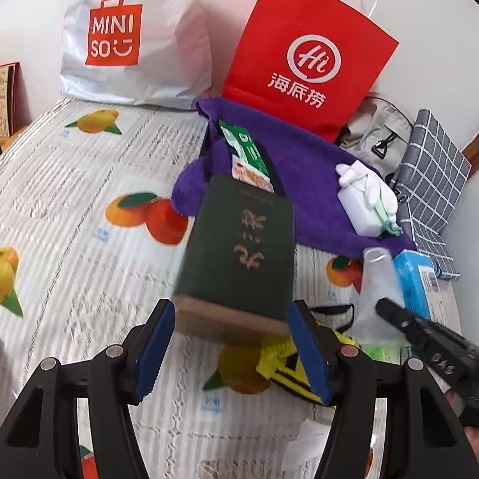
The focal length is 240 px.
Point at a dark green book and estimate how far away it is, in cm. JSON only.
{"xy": [236, 272], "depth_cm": 15.0}
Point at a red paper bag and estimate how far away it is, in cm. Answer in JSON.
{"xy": [310, 57], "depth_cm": 26.7}
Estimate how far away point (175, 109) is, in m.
0.329
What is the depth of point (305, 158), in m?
0.369
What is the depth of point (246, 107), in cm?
33.1
